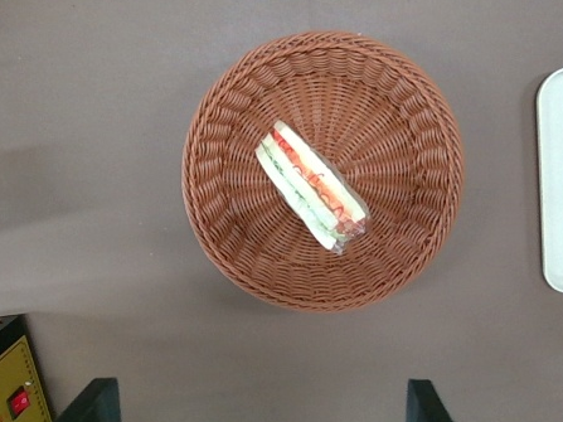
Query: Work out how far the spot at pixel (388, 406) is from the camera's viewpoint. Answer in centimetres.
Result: 62.0 centimetres
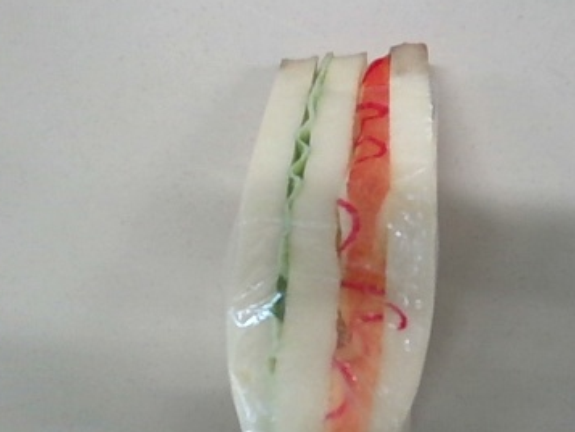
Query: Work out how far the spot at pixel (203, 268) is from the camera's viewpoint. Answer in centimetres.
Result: 23.1 centimetres
